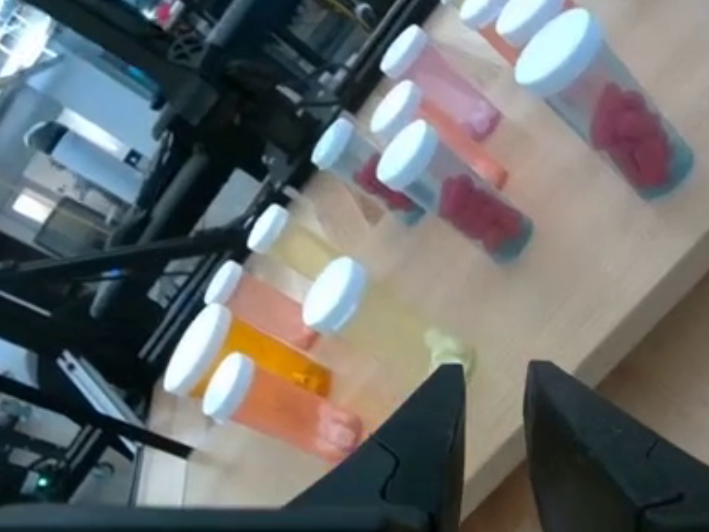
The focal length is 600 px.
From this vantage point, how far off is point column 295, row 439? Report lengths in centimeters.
From the viewpoint of this photo, point column 295, row 439 is 26.4 centimeters away.
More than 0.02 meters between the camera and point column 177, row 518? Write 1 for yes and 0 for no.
1
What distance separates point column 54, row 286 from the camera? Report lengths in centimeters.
The range from the camera to point column 54, row 286 is 74.4 centimeters.
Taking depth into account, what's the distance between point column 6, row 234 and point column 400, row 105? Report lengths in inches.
The distance separating point column 6, row 234 and point column 400, row 105 is roughly 180.7 inches.
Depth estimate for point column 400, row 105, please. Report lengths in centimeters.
Point column 400, row 105 appears at a camera distance of 24.2 centimeters.
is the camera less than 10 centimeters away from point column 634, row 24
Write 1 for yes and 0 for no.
0
